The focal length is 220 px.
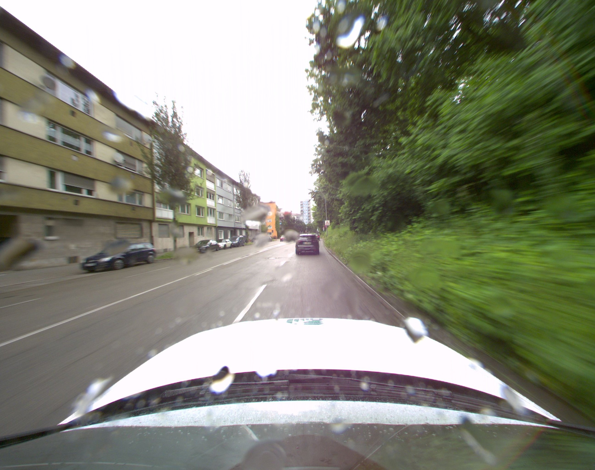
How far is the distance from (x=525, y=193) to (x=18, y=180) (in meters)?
21.1

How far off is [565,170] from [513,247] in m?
2.54

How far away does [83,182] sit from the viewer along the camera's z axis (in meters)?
15.4

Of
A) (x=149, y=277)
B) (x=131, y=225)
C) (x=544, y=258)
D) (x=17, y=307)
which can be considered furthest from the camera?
(x=131, y=225)

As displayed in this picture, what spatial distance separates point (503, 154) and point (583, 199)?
4.83 feet

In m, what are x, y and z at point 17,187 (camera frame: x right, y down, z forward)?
(-15.01, -2.40, 11.74)

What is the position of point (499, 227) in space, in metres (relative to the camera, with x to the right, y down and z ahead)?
(4.20, -0.12, 4.73)

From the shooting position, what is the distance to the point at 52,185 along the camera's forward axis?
13.9 meters

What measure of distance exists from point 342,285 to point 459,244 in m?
3.15

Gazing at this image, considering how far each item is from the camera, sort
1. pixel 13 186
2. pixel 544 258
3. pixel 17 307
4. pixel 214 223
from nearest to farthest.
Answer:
pixel 544 258, pixel 17 307, pixel 13 186, pixel 214 223

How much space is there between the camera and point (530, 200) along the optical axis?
4.46 metres

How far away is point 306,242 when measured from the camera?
16.2m

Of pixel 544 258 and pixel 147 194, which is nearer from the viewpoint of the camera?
pixel 544 258

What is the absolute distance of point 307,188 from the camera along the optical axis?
3837 cm

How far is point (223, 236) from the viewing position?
136ft

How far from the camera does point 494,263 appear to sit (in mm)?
3034

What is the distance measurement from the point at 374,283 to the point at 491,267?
297 cm

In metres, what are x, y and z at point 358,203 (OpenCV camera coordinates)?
(2.81, -1.49, 11.01)

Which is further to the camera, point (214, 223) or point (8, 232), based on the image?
point (214, 223)

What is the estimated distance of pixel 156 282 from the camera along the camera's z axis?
24.2ft

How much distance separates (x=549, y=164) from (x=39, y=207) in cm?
2173

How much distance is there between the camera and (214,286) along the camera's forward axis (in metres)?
6.59

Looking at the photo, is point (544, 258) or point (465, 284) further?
point (465, 284)
